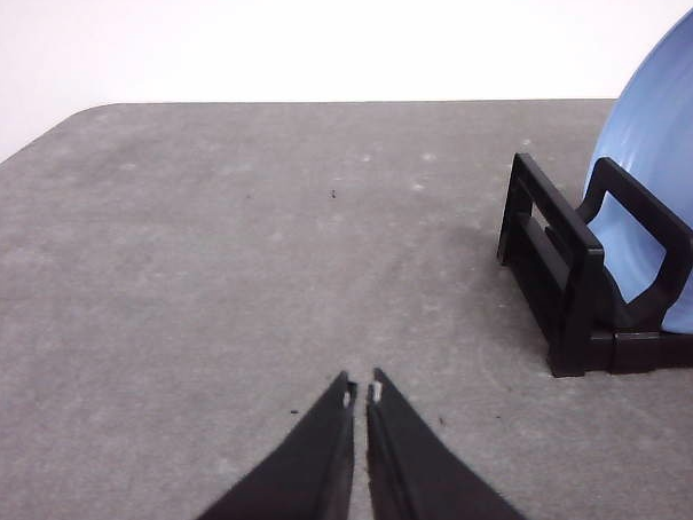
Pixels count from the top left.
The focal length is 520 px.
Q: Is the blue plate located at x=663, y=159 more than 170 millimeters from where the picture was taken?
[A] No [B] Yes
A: [B] Yes
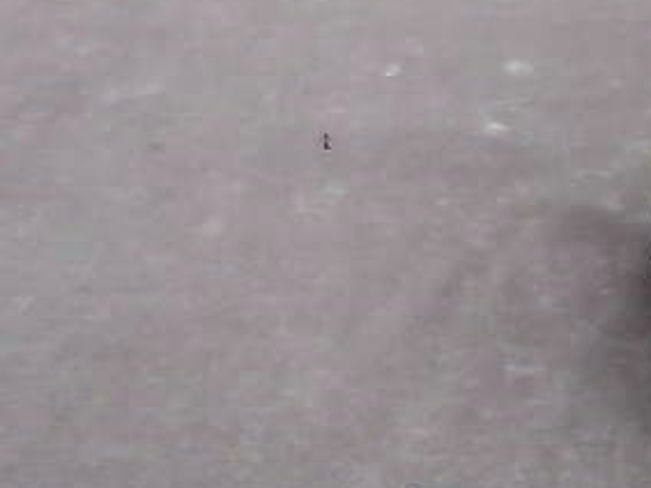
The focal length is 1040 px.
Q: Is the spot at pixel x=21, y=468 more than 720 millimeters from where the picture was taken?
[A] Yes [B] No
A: [B] No
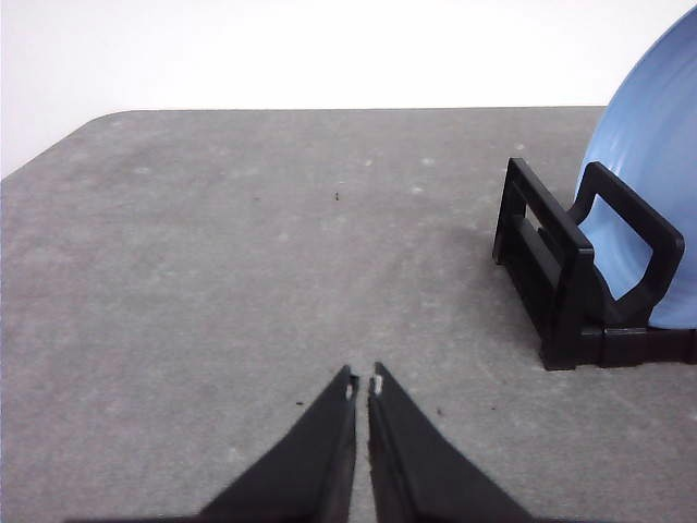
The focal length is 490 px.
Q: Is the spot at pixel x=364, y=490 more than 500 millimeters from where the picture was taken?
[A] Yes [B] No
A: [B] No
